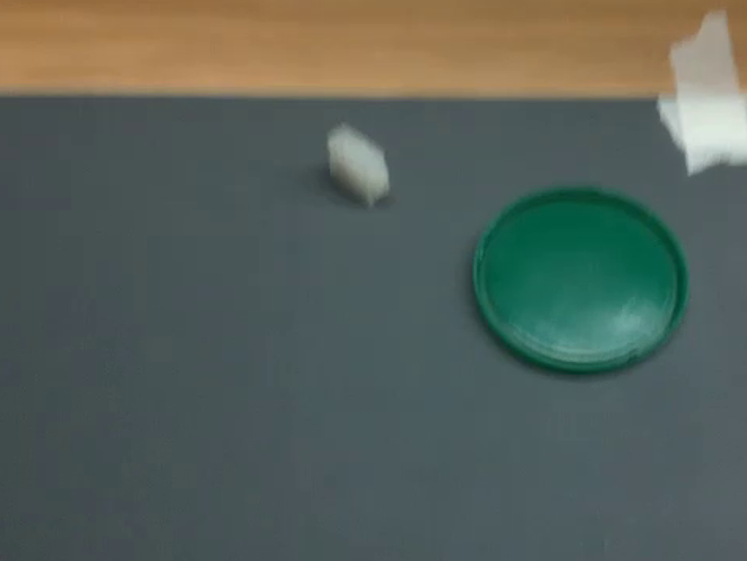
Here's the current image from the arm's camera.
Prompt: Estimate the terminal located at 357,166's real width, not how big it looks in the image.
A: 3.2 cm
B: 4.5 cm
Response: A: 3.2 cm

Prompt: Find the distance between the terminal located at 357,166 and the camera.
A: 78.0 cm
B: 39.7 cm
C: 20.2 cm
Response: B: 39.7 cm

